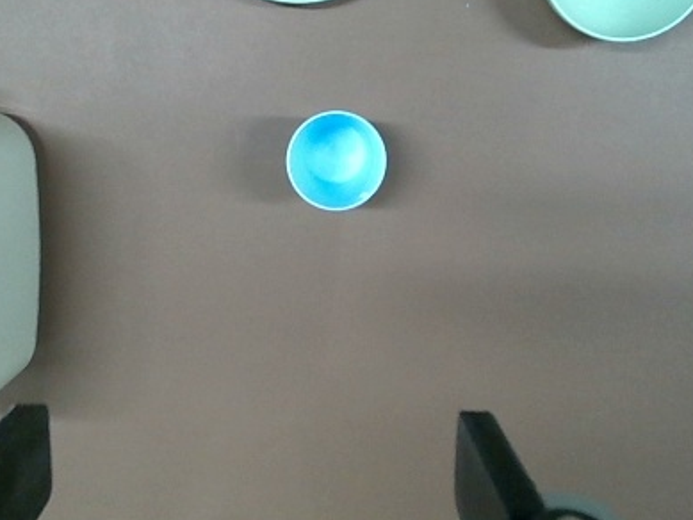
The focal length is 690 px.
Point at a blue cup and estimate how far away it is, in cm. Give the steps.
Location: (337, 154)
Opposite edges: (336, 111), (336, 211)
Size in the image = 211 - 111 = 100 px
Actual size ~ 8.5 cm
Depth = focal length * actual size / size in the image = 690 * 8.5 / 100 = 58.6 cm
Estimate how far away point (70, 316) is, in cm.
64.7
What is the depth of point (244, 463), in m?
0.66
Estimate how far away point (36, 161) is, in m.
0.63
